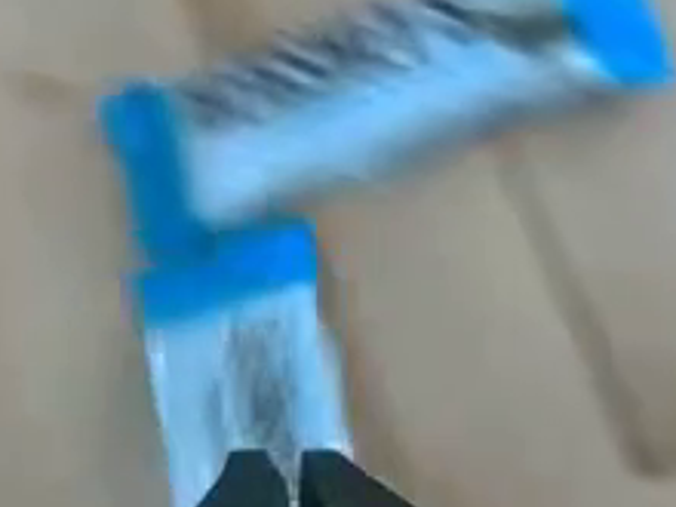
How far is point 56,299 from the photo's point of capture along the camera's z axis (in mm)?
183

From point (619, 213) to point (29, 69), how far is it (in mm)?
114

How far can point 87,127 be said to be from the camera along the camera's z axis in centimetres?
19.1

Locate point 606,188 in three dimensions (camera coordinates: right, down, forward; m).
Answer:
(0.045, -0.011, 0.179)

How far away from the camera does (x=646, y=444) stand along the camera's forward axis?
0.17 metres

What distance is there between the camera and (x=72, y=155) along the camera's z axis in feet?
0.62

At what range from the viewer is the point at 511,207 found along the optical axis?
0.590ft

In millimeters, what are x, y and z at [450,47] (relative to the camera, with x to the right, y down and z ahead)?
(18, -34, 175)

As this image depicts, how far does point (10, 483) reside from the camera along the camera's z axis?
0.17 meters

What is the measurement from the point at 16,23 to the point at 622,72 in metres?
0.11

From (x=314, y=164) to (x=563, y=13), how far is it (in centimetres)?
4.8

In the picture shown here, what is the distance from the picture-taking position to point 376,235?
18.1cm

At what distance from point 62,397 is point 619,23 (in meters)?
0.12

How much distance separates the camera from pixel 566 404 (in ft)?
0.56

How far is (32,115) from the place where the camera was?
0.19 meters

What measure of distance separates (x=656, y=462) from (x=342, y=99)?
0.08 m

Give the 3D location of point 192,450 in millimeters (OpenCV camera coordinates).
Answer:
(-25, 33, 165)
